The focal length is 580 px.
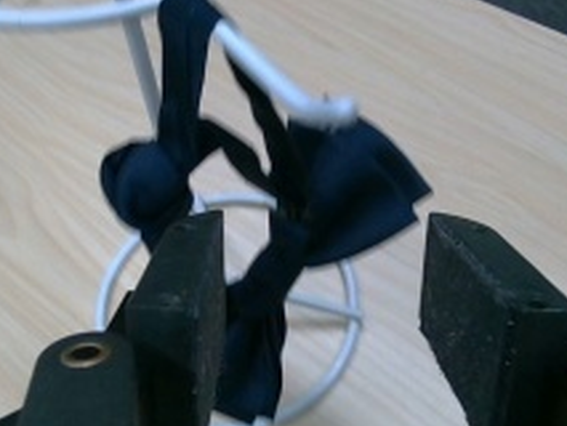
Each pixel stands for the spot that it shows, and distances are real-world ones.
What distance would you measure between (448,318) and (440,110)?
0.310 m

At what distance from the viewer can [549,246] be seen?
0.317 m

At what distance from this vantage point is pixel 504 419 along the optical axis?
7.6 centimetres

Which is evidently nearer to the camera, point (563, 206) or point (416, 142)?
point (563, 206)

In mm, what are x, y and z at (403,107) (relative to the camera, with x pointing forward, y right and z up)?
(383, 79, 69)

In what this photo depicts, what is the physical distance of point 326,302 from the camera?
294 millimetres

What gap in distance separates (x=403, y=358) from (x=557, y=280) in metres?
0.096

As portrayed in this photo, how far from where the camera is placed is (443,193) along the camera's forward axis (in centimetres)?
34.1

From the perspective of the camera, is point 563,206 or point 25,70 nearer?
point 563,206

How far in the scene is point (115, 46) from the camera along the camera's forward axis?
43.4cm

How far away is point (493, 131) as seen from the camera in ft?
1.207

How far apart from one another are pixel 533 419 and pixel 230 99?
34.3 centimetres

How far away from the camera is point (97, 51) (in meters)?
0.431

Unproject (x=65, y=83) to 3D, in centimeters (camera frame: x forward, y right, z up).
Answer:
(41.1, -15.6, 9.2)

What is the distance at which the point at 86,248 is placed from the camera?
32.8 cm

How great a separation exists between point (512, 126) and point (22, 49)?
1.172 feet

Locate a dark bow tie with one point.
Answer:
(272, 224)

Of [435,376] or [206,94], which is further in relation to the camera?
[206,94]
